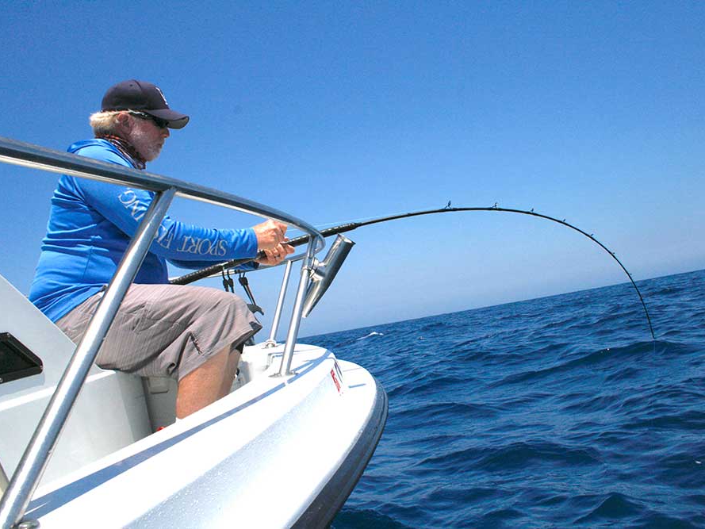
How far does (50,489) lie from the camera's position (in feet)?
3.13

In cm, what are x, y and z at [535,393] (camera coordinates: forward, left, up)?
(517, -189, -133)

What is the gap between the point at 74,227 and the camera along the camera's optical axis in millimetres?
1786

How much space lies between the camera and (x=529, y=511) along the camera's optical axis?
8.18 ft

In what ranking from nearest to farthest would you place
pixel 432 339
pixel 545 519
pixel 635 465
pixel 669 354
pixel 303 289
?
pixel 303 289, pixel 545 519, pixel 635 465, pixel 669 354, pixel 432 339

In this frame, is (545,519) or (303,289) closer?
(303,289)

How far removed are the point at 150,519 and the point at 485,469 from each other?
8.98ft

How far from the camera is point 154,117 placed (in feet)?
6.98

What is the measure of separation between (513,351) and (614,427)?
210 inches

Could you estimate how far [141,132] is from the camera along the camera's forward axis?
2.13 m

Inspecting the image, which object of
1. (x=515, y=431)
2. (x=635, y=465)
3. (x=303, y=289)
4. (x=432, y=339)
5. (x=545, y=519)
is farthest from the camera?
(x=432, y=339)

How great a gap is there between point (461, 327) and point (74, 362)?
67.9 feet

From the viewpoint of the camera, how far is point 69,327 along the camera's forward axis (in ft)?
5.88

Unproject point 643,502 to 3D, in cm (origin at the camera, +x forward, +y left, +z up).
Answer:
(238, -138, -113)

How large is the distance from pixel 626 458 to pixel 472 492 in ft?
3.08

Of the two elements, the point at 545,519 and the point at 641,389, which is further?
the point at 641,389

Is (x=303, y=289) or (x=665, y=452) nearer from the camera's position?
(x=303, y=289)

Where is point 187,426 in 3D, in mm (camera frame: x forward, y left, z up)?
(1351, 444, -435)

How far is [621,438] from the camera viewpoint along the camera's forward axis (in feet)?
10.8

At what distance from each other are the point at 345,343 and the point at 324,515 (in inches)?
879

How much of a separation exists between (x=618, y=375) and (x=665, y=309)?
7478 mm

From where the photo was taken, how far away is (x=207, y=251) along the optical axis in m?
1.85

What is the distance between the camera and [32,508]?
0.86m
